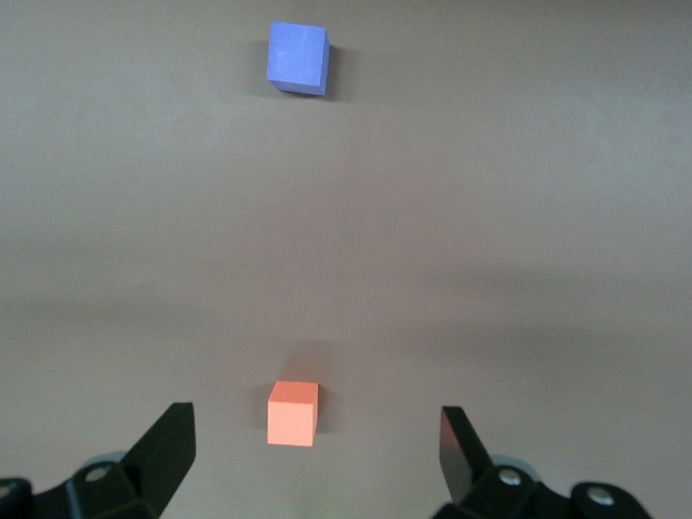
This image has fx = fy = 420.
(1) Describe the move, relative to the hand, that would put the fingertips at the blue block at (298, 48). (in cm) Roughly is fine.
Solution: left: 4 centimeters / up: 26 centimeters / forward: 32 centimeters
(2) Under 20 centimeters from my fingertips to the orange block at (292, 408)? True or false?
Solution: false
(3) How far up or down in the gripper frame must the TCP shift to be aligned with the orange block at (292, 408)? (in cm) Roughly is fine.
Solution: down: 18 centimeters
